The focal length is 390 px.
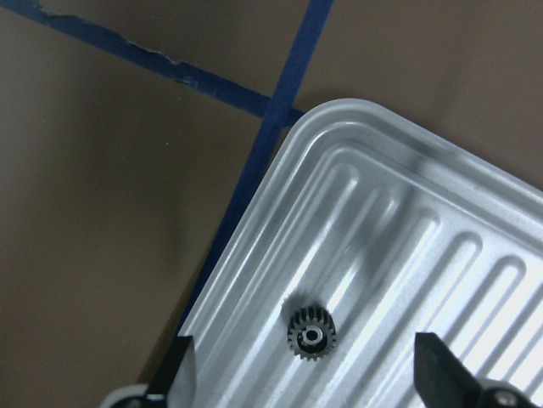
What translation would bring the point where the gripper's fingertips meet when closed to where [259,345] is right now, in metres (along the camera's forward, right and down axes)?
(0.027, -0.019, 0.009)

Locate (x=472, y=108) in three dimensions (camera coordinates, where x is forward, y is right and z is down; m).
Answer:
(0.164, 0.082, -0.039)

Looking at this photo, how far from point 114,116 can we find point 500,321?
200mm

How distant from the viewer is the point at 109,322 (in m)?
0.201

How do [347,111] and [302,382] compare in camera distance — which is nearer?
[347,111]

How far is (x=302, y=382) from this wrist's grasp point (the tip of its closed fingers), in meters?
0.036

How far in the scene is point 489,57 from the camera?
16.1cm

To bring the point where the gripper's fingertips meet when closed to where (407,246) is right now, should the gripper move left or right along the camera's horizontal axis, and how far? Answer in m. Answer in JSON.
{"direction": "right", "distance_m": 0.047}

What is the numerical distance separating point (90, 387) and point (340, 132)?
0.602 feet

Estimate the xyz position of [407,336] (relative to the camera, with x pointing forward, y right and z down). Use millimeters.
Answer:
(175, 59, 60)

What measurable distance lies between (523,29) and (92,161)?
201mm

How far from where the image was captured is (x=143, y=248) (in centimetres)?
19.4

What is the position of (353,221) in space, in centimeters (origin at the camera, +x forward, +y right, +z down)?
(17.4, 3.4, 0.9)

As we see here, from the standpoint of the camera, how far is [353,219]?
0.572ft

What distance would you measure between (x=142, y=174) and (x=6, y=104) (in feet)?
0.271

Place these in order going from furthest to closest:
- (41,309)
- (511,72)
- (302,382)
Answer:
(41,309), (302,382), (511,72)

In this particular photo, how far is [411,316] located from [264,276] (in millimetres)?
68

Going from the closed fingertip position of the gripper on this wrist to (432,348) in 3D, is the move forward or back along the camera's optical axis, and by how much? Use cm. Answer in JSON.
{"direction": "back", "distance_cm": 2.1}

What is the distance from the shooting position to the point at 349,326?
17.9 cm

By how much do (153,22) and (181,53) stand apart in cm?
2.0

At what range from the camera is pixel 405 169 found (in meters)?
0.168

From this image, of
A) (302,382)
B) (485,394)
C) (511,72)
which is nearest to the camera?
(485,394)

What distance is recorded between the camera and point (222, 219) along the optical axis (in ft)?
0.611

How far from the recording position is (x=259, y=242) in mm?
181

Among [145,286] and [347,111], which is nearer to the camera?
[347,111]

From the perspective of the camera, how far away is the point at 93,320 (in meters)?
0.202

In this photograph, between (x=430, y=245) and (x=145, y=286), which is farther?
(x=145, y=286)
